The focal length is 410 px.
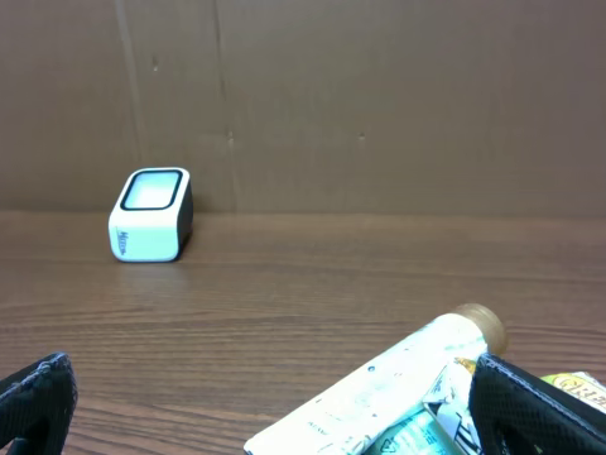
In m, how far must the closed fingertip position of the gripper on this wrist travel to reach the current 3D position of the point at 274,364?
0.274

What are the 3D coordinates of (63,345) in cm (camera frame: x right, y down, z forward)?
(-23.0, 11.4, 37.5)

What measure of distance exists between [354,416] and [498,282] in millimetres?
276

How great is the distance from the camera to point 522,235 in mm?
563

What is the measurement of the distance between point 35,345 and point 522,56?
2.108ft

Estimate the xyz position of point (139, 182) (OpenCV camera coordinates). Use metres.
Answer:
(-0.225, -0.061, 0.546)

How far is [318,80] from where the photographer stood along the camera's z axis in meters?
0.561

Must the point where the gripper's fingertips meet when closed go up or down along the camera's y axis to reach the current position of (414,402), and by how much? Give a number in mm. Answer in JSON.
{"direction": "down", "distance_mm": 78}

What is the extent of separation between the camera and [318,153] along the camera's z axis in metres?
0.602

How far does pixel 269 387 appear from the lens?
1.086 ft

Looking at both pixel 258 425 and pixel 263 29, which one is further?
pixel 263 29

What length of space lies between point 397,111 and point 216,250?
0.309 metres

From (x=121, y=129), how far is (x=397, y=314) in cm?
48.7

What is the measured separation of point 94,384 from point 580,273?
20.02 inches

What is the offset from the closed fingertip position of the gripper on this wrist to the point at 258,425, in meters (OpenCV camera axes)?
(-0.025, 0.111, 0.204)

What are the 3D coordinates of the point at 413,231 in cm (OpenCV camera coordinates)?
(15.1, 0.6, 57.8)

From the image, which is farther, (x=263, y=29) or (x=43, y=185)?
(x=43, y=185)

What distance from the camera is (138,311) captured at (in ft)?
1.390

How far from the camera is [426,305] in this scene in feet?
1.404

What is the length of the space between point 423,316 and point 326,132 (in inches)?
11.73

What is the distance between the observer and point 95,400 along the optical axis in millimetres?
318

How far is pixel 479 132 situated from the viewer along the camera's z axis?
570 millimetres

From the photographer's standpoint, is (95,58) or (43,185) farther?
(43,185)

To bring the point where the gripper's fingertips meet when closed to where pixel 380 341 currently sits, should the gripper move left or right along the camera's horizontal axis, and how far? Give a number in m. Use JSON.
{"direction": "right", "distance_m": 0.078}

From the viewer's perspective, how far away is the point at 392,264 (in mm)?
502

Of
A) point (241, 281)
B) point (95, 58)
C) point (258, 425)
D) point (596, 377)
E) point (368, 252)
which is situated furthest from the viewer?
point (95, 58)

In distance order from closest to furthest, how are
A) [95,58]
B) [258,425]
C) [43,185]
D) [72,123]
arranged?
[258,425], [95,58], [72,123], [43,185]
